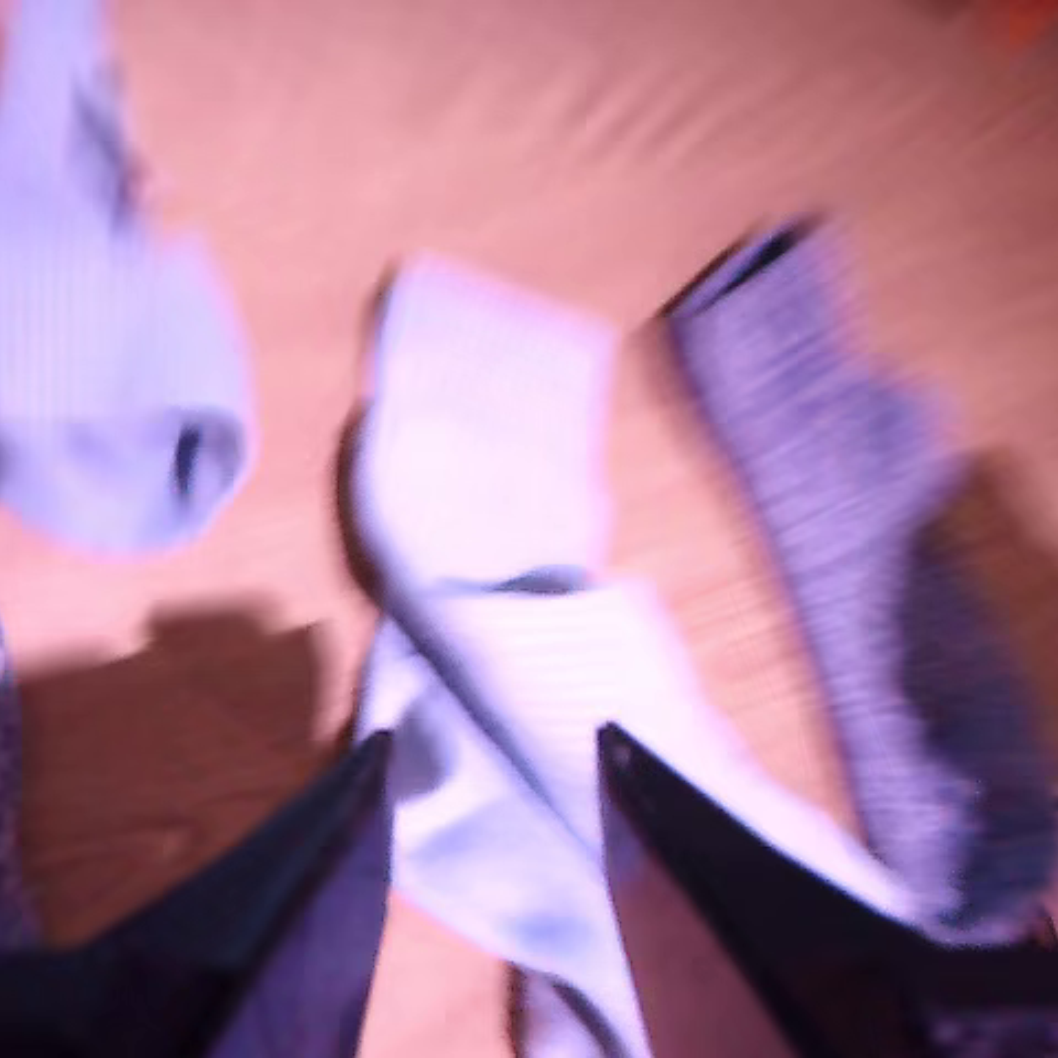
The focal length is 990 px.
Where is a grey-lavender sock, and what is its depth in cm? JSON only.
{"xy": [838, 457], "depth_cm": 31.0}
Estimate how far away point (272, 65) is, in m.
0.237
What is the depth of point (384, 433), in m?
0.232
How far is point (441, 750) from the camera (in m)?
0.218
